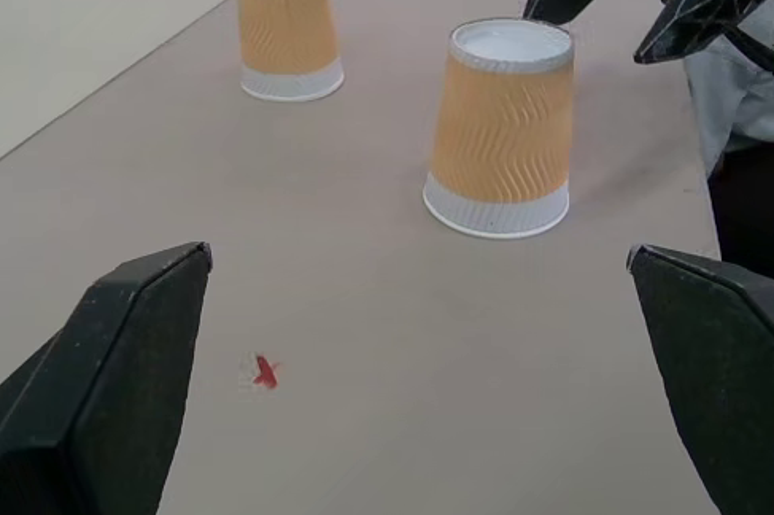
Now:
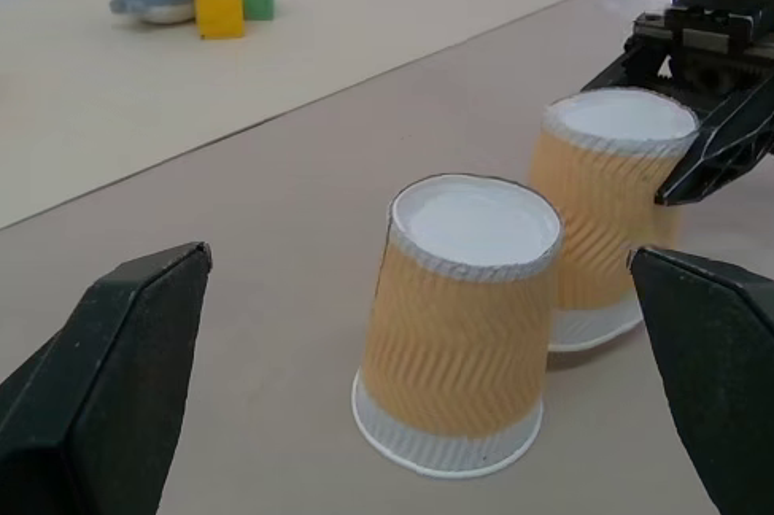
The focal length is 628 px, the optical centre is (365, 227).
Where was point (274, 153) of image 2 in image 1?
out of view
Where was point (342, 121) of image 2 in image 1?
[58, 162]
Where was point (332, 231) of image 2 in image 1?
[69, 305]
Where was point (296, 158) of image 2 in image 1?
[8, 225]
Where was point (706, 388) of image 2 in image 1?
on the gripper
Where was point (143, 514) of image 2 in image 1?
on the gripper
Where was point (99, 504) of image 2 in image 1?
on the gripper
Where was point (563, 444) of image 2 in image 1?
[376, 476]
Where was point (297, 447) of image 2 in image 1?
out of view
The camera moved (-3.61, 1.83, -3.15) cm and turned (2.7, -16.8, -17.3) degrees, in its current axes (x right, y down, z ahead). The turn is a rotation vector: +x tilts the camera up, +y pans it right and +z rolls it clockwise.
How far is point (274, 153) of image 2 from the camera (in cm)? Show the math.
In image 1: out of view, so can't triangulate
Depth ≈ 39.7 cm
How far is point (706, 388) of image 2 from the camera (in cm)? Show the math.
In image 1: it moves with the camera, so can't triangulate
Depth ≈ 8.2 cm
